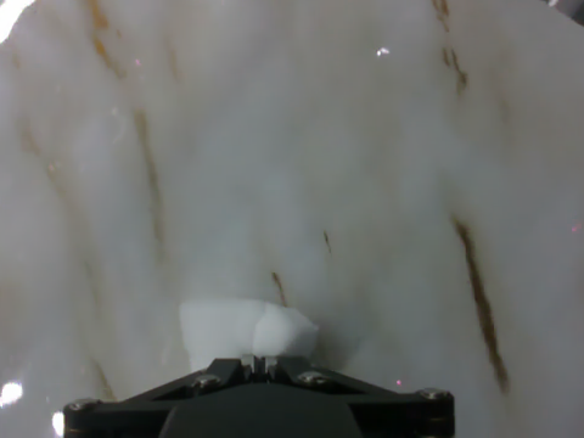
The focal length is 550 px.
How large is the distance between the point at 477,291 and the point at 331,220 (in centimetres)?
8.2

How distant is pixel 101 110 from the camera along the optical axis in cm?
29.7

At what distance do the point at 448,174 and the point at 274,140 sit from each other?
93 millimetres

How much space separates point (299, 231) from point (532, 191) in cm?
12.0

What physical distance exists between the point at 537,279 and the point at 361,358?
0.097 meters

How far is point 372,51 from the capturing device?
0.961ft

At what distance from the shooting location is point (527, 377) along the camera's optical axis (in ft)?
0.932

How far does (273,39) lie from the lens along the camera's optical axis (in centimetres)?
29.5

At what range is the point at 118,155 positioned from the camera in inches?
11.64

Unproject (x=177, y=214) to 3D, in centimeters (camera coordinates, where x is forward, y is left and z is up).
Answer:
(29.4, 6.2, 0.2)

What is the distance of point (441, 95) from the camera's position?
0.955ft

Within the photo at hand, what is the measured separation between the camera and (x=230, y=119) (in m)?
0.294

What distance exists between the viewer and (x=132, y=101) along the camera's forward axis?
0.296 m

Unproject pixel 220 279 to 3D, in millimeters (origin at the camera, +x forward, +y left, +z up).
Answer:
(292, 38, -32)

